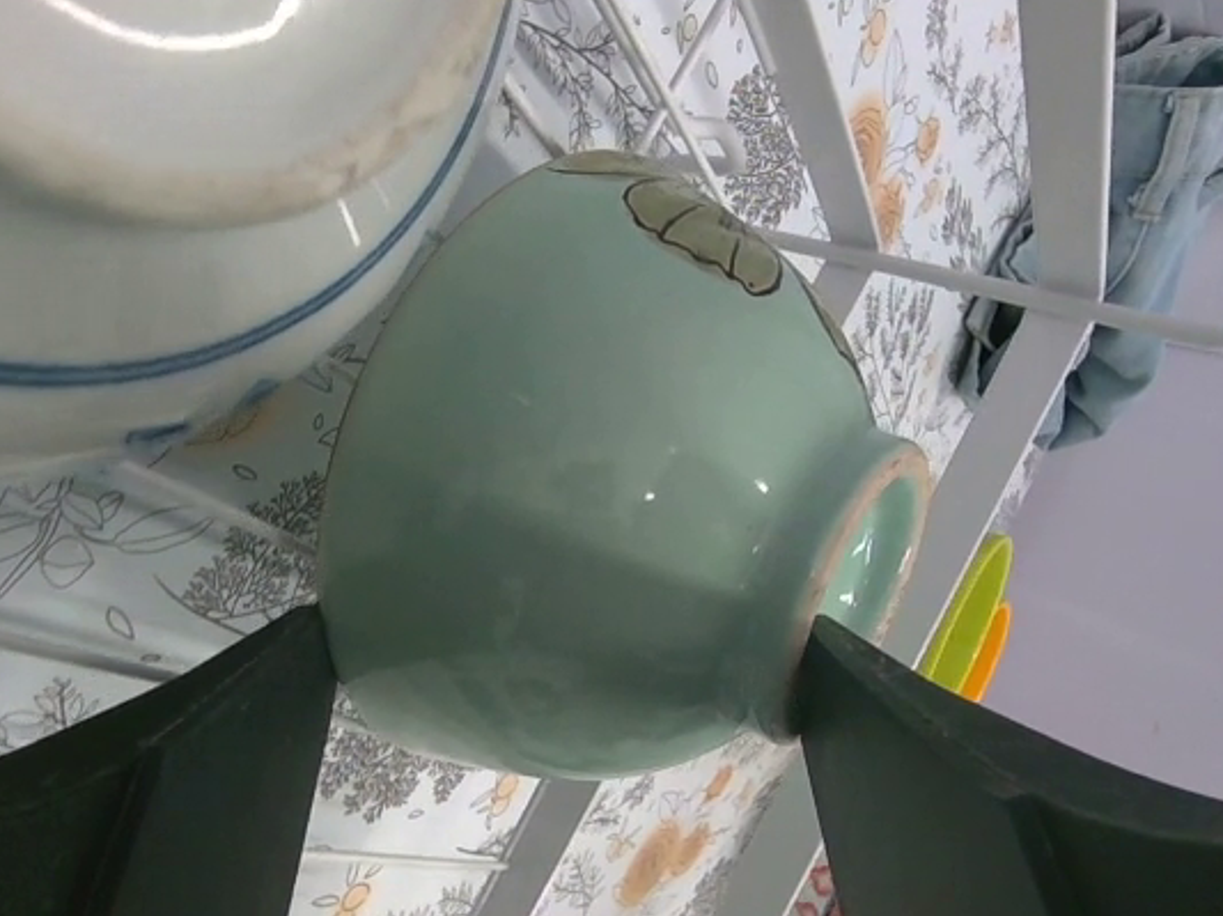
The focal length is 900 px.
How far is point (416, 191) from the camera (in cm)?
7.5
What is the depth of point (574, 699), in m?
0.119
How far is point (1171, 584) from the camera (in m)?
0.698
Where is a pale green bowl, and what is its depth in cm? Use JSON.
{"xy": [588, 448], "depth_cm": 11.2}
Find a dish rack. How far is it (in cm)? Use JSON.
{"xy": [1065, 104], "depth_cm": 15.4}
